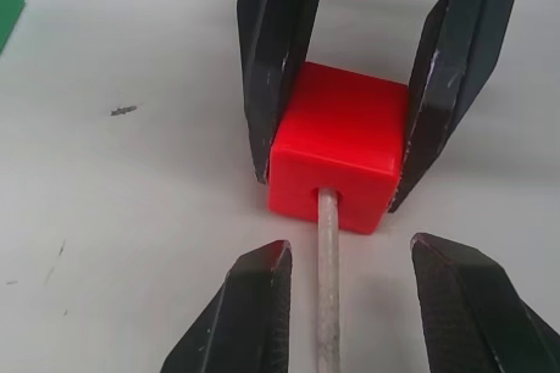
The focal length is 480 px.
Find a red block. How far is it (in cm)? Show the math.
Location: (341, 133)
Edge pixels: (277, 133), (401, 163)
Span in pixels = sqrt((401 - 277)^2 + (163 - 133)^2) = 128 px
Real span: about 2.8 cm
Distance = focal length * real span / span in pixels = 480 * 2.8 / 128 = 10.5 cm
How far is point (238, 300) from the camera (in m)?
0.07
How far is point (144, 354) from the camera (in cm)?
10.7
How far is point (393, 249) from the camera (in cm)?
12.3
